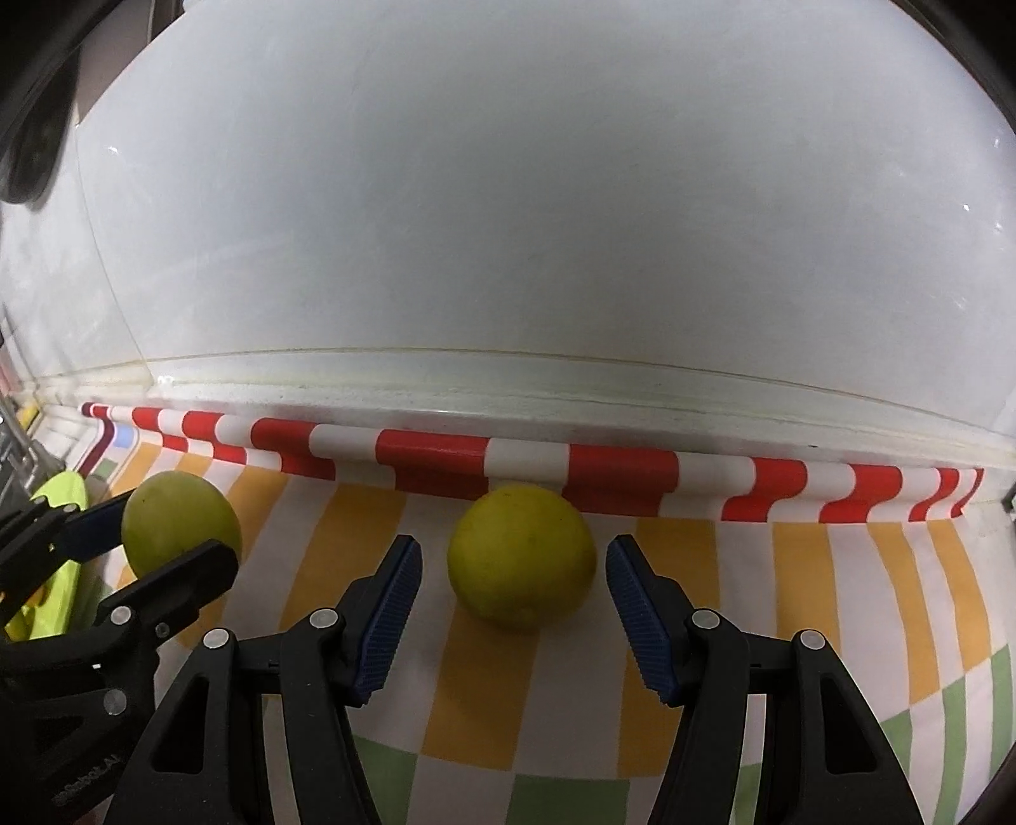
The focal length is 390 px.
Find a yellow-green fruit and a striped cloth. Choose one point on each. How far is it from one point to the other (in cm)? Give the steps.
Yellow-green fruit: pixel (520, 551), depth ≈ 11.0 cm
Striped cloth: pixel (484, 726), depth ≈ 10.6 cm
Offset in the image plane ≈ 6.6 cm
Depth offset = 11.0 - 10.6 = 0.4 cm
Total distance = √(offset in the image plane² + depth offset²) = √(6.6² + 0.4²) = 6.6 cm
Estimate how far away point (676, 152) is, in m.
0.084
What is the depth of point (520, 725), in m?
0.106
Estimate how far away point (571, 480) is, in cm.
14.3
